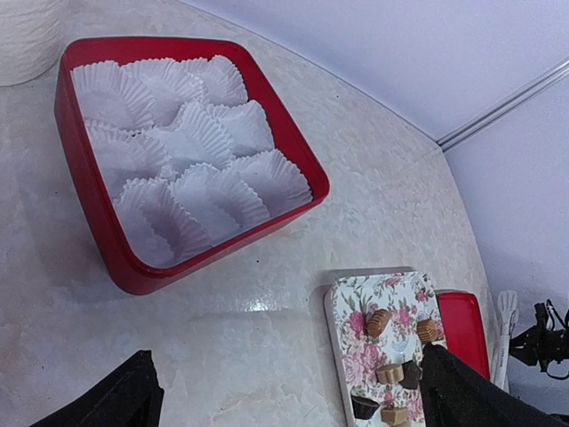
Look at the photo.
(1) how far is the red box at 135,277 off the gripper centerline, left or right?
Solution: left by 83 mm
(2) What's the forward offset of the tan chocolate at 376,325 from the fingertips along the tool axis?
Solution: 152 mm
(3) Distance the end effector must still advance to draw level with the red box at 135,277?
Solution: 64 mm
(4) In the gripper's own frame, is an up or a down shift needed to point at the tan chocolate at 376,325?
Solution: down
